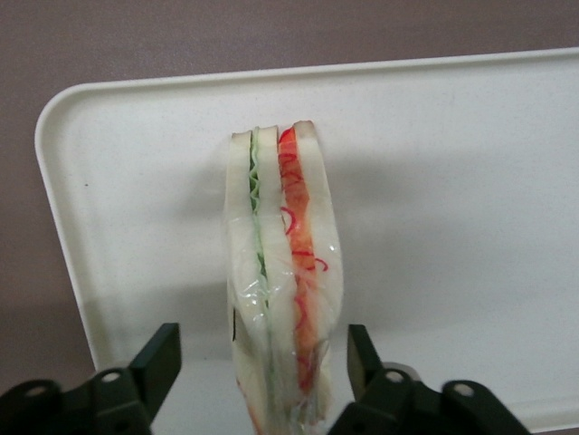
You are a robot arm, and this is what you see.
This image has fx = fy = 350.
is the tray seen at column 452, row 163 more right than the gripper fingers yes
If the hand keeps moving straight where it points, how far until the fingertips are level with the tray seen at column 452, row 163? The tray seen at column 452, row 163 is 6.5 cm ahead.
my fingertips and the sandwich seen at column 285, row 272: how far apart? approx 3.5 cm
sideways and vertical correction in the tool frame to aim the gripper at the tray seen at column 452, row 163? It's 11.2 cm to the right and 7.9 cm up in the gripper's frame.
